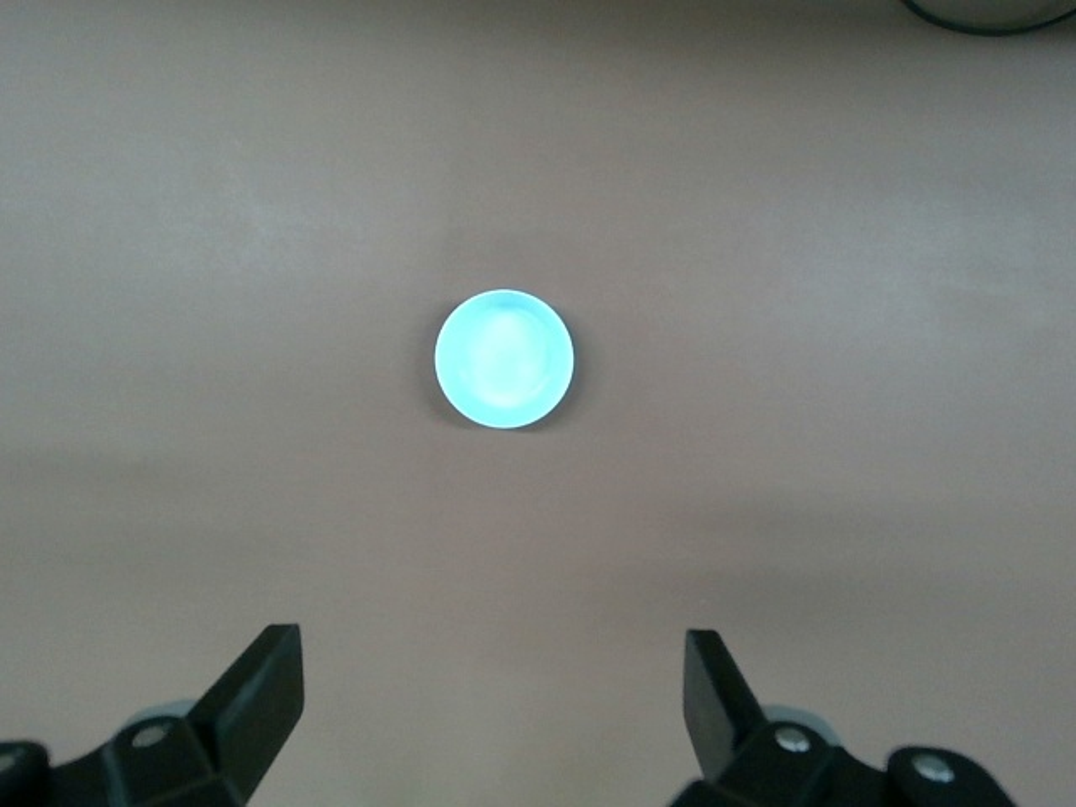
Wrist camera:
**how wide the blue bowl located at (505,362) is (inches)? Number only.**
4.8

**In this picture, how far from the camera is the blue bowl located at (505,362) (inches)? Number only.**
23.4

